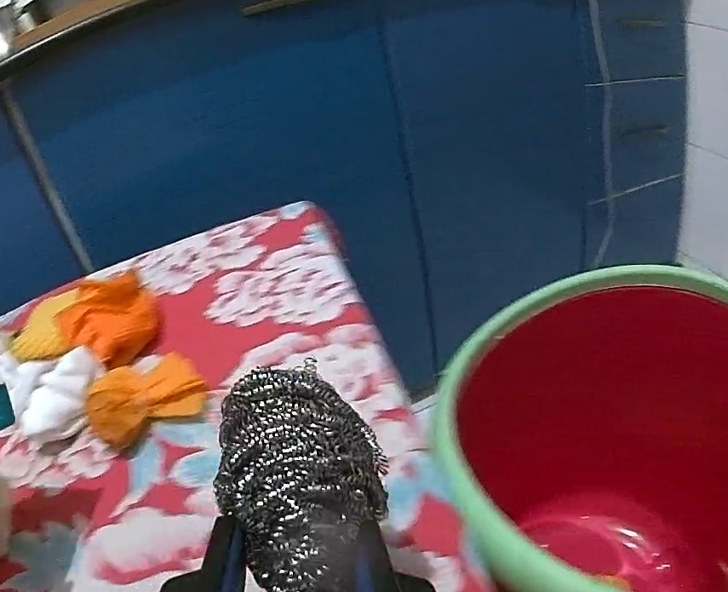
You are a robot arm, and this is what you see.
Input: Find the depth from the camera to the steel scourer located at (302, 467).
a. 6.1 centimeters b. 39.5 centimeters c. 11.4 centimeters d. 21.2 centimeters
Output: c. 11.4 centimeters
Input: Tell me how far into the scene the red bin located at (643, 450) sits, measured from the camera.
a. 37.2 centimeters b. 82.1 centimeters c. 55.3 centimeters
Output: a. 37.2 centimeters
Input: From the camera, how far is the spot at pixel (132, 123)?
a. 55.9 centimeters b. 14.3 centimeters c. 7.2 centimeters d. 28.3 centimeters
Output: a. 55.9 centimeters
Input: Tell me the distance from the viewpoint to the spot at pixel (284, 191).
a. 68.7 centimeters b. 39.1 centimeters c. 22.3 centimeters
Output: a. 68.7 centimeters
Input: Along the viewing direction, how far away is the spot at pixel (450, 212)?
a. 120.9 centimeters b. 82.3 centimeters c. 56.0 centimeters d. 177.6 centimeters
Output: b. 82.3 centimeters
